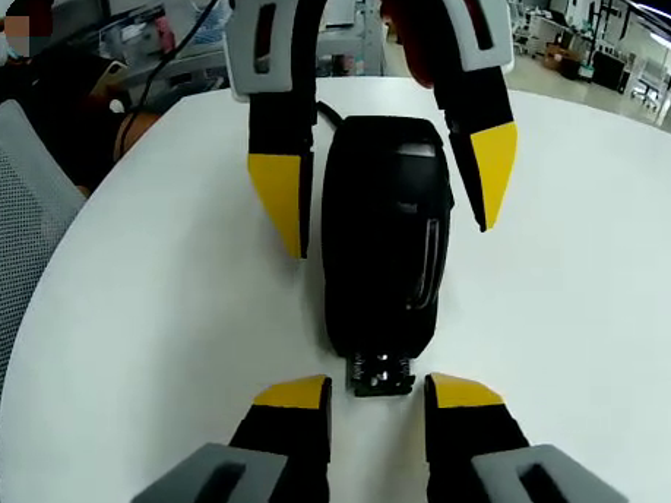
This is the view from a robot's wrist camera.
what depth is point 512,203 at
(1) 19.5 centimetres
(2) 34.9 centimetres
1
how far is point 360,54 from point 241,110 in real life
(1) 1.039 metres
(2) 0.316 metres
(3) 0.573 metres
3
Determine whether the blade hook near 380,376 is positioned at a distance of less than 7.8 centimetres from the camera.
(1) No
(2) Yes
1
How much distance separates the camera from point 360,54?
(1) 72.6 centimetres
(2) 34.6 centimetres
1
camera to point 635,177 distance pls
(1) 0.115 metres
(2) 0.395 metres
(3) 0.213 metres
3
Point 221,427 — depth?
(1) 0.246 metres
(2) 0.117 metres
2
